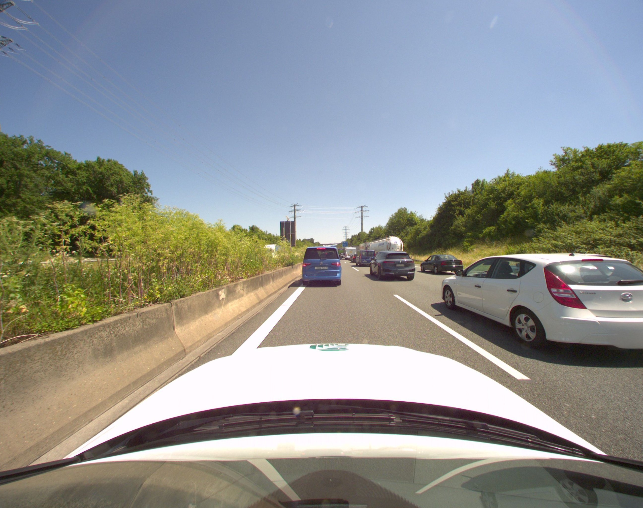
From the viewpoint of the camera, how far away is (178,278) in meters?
4.59

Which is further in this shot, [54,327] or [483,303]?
[483,303]

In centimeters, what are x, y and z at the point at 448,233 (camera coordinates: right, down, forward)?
(2213, -341, 4357)

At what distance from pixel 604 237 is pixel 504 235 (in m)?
15.6

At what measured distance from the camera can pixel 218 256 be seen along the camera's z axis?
230 inches

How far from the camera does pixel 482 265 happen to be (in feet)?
17.0

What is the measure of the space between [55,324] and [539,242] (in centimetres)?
3085

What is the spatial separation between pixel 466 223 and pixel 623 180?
19008 mm

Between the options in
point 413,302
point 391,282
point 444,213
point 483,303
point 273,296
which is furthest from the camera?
point 444,213

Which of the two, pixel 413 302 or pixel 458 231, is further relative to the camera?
pixel 458 231

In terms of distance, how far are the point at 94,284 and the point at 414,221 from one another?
246 ft

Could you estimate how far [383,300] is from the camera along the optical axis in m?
7.68

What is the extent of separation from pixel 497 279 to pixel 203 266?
605 cm

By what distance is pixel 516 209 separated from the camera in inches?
1121

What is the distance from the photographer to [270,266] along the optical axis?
36.1ft

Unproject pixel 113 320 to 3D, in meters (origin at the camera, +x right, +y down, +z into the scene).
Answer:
(-2.49, 0.79, 2.82)

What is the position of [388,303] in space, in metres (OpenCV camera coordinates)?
(1.92, 1.54, 7.34)

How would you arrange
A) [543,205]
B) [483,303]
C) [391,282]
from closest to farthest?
[483,303] < [391,282] < [543,205]

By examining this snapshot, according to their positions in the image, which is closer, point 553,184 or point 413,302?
point 413,302

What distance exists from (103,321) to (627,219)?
27.8 m

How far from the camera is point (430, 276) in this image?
15.3 metres

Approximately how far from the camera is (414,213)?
7638 cm

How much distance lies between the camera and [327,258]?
11.1 m
